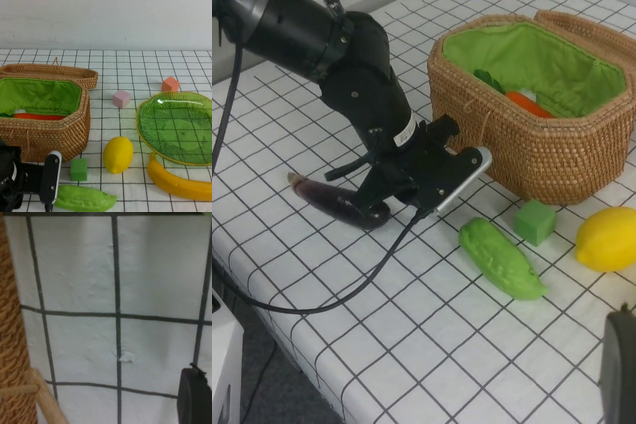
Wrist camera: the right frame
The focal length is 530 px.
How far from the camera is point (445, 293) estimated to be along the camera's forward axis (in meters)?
0.590

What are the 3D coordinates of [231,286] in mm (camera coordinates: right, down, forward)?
(-227, 89, 653)

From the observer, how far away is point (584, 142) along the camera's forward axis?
0.576 m

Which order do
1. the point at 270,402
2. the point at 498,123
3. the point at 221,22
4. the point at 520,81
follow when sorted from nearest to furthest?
1. the point at 221,22
2. the point at 498,123
3. the point at 520,81
4. the point at 270,402

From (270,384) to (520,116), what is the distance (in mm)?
1164

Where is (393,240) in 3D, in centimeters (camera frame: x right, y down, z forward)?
(-3.7, 3.5, 65.6)

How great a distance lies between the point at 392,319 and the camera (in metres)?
0.578

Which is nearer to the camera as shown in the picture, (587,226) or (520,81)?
(587,226)

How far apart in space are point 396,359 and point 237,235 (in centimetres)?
28.7

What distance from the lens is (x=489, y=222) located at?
600 millimetres

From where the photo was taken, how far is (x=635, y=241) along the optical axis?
1.769ft

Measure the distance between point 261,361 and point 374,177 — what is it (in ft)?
3.668

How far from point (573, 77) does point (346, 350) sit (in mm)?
446

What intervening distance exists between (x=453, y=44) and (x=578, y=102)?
0.183 meters

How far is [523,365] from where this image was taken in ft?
1.698

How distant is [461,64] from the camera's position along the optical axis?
2.406ft

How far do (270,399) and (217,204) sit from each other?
2.846 feet

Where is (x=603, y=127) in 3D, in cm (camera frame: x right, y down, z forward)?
(19.7, -9.3, 57.5)

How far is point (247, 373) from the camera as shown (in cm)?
149.9

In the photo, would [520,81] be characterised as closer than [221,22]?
No

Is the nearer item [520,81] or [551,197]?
[551,197]

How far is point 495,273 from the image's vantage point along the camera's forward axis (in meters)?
0.561

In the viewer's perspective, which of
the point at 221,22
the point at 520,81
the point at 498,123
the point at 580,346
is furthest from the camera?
the point at 520,81
